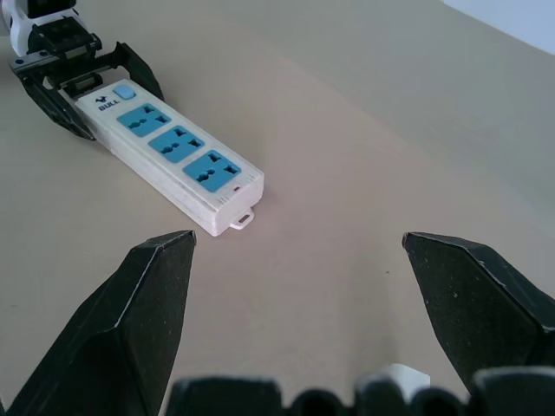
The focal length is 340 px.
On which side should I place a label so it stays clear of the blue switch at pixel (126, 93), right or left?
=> right
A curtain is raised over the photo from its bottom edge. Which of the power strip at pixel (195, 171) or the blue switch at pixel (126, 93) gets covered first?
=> the power strip
